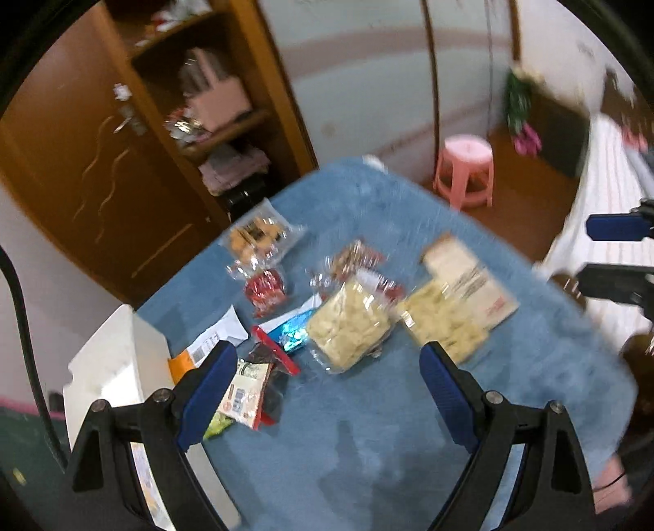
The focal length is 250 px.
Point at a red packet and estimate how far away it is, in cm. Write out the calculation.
Pixel: (268, 290)
Edges: (258, 273), (274, 312)
Size in pixels = √((274 - 258)² + (312 - 273)²) = 42 px
True size ≈ 4.9 cm
Depth = focal length · true size / size in pixels = 250 · 4.9 / 42 = 29.2 cm
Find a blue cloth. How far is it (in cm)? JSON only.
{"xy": [368, 449], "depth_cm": 19.5}
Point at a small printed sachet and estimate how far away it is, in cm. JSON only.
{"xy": [245, 394], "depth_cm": 22.1}
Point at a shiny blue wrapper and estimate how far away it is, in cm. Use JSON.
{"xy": [292, 333], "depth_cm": 26.4}
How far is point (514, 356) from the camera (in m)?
0.20
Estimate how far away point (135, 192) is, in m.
0.98
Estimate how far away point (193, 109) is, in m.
0.66
